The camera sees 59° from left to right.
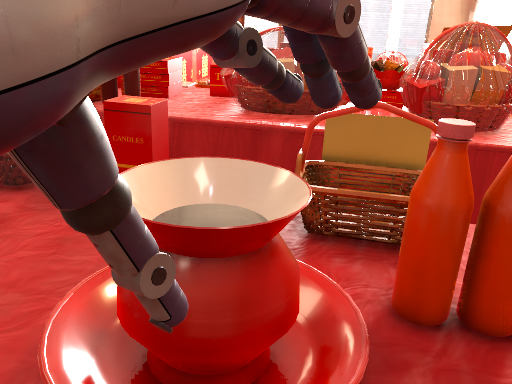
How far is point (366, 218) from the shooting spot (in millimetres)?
779

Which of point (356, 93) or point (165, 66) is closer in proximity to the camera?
point (356, 93)

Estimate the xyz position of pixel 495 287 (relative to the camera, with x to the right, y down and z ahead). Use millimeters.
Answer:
(289, 115, 550)

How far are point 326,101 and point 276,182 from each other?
286 mm

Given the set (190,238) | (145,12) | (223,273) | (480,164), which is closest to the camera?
(145,12)

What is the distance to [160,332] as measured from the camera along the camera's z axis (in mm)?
406

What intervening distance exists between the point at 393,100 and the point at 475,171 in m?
0.666

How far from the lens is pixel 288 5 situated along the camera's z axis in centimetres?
14.7

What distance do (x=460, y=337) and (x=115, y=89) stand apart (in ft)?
5.909

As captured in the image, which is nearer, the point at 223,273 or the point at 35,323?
the point at 223,273

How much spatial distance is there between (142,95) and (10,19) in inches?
89.09

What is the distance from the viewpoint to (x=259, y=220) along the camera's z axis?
52.0cm

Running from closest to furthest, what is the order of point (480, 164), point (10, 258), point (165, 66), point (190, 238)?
point (190, 238) < point (10, 258) < point (480, 164) < point (165, 66)

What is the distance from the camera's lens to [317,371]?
48.7 centimetres

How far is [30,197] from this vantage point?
93.0 centimetres

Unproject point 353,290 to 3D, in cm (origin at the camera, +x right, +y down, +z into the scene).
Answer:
(14.1, 14.3, 66.0)

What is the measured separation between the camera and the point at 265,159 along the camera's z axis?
71.67 inches

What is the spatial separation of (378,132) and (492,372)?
48.8cm

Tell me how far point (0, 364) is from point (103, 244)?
16.86 inches

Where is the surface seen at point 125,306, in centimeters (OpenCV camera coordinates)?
(-12.4, 10.8, 43.2)

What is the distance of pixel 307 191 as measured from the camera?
0.455m

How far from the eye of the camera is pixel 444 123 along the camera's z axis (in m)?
0.520

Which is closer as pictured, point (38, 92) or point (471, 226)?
point (38, 92)
